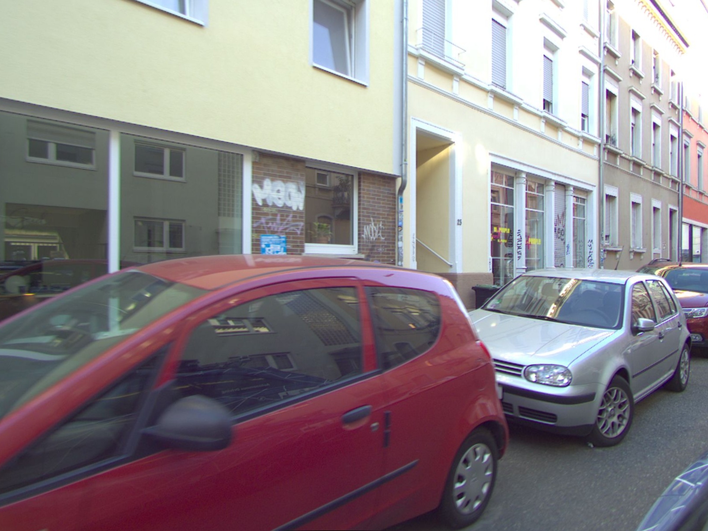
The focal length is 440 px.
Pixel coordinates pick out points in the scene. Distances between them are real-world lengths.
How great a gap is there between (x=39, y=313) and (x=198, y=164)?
6.68 m

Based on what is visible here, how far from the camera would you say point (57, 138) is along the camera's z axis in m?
6.39

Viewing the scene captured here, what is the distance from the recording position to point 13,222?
853 cm

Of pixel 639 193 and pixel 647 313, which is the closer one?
pixel 647 313

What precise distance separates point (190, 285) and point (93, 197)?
30.8ft

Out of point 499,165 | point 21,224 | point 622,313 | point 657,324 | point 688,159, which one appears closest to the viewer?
point 622,313

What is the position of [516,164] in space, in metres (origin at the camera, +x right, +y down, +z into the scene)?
(3.94, -2.36, 10.85)

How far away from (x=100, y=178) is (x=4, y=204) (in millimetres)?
1812

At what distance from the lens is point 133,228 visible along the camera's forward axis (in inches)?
395

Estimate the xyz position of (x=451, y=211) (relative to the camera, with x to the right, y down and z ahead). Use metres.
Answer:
(2.04, -1.08, 9.30)

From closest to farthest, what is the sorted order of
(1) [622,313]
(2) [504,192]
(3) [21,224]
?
1. (1) [622,313]
2. (3) [21,224]
3. (2) [504,192]

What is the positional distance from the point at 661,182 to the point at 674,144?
327cm

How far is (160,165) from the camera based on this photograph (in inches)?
323

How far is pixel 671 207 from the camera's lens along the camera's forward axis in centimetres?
1959

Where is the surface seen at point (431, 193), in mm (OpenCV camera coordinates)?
(1691, -1515, 9680)

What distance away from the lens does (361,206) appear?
7.34 metres

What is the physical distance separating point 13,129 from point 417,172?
20.9 feet

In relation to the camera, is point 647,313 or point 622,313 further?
point 647,313

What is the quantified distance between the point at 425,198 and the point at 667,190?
1518 centimetres

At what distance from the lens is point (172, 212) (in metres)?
9.30

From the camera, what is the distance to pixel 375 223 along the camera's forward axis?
24.7 ft

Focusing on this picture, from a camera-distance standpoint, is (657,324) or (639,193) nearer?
(657,324)

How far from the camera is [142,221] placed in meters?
10.2
